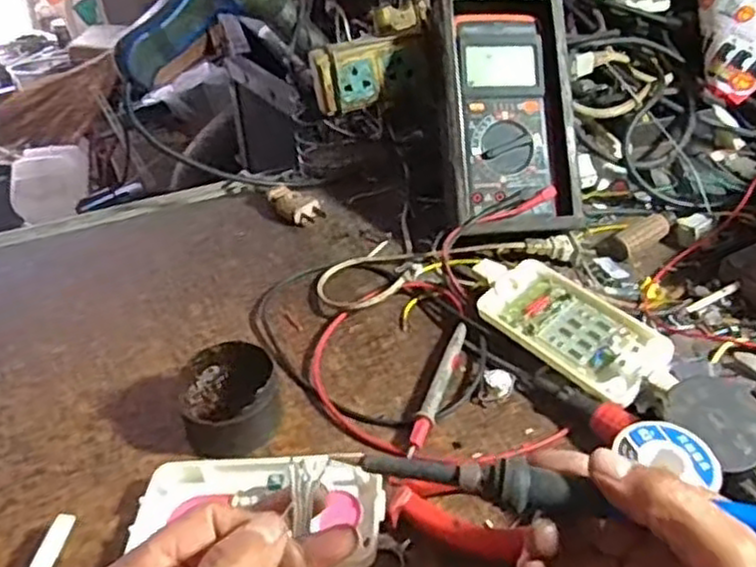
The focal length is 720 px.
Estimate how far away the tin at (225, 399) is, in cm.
43.7
